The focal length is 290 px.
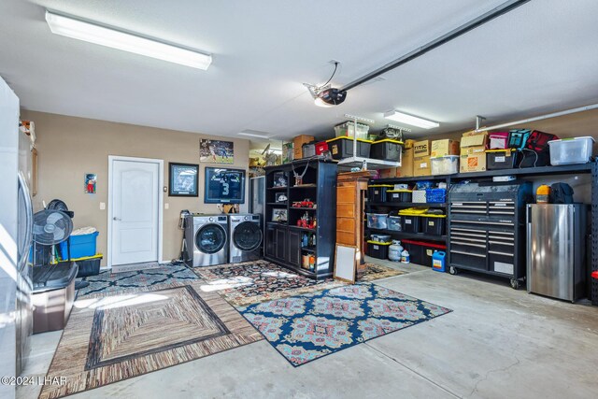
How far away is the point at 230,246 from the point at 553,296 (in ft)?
17.0

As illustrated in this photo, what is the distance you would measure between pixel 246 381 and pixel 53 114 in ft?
18.0

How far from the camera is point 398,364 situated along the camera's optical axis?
2.30 meters

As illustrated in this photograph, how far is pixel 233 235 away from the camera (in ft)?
19.1

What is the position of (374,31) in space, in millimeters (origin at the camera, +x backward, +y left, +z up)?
(-2492, -648, 1448)

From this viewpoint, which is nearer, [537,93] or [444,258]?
[537,93]

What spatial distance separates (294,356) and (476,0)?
3.05 m

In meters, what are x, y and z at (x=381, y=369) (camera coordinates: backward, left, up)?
(-2.23, -0.64, -1.31)

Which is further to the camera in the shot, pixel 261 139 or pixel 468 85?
pixel 261 139

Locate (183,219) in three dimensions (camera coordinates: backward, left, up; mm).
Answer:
(-5969, 2380, -405)

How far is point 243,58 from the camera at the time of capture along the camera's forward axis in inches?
117

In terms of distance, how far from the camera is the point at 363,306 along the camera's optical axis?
3.49m

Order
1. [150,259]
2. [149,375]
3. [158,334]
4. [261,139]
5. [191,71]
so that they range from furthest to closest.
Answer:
[261,139], [150,259], [191,71], [158,334], [149,375]

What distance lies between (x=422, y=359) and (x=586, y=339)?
176 cm

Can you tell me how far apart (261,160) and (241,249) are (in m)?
3.08

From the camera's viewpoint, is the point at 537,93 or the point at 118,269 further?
the point at 118,269

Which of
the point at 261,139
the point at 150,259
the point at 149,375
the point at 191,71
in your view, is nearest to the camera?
the point at 149,375

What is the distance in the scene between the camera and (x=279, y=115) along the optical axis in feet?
16.2

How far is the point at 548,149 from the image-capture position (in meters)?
4.41

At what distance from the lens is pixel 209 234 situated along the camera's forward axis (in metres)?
5.68

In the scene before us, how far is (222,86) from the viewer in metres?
3.70

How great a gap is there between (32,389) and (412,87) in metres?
4.56

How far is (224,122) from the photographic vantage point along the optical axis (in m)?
5.42
